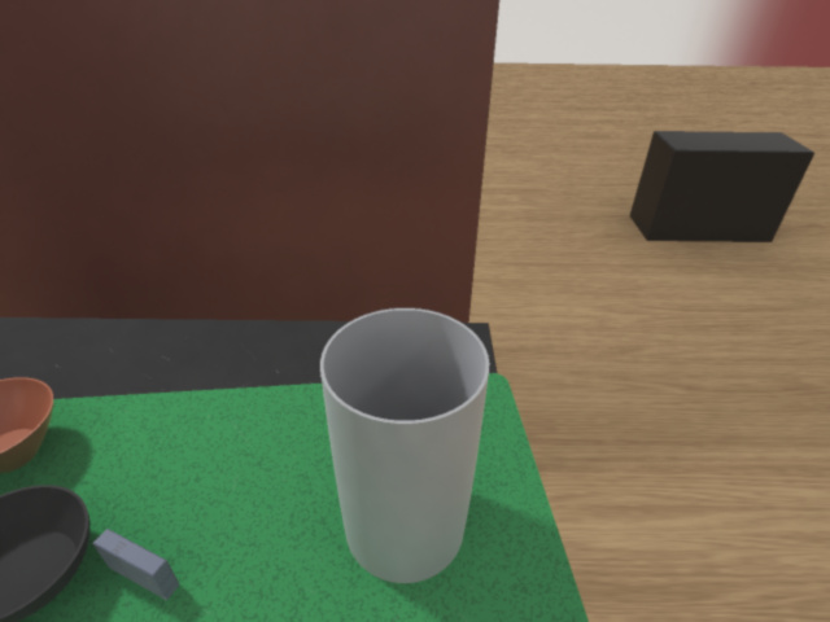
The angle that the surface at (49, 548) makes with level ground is 0 deg.
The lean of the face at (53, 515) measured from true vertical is 34 deg.
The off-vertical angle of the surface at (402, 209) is 0 deg.
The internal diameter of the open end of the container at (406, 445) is 0.09 m.
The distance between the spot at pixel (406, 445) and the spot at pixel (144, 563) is 0.20 m.
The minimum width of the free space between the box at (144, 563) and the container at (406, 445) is 0.11 m.
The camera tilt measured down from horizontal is 37 deg.
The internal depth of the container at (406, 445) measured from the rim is 0.16 m.
